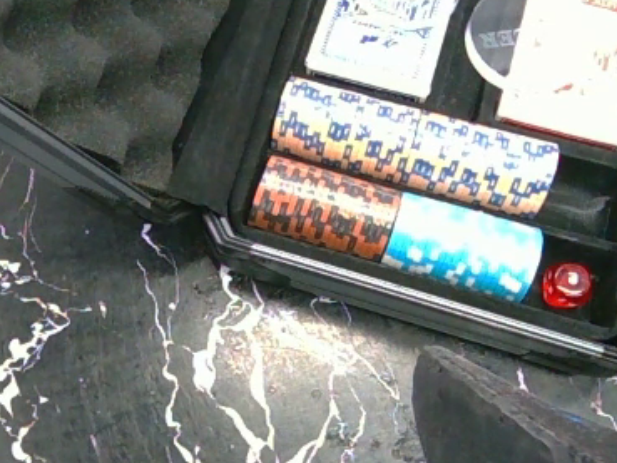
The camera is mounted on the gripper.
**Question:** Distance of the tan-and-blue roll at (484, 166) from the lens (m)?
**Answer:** 0.345 m

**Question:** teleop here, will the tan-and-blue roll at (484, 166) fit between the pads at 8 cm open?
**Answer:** Yes

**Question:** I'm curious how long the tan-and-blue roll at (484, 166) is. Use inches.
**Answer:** 5.3 in

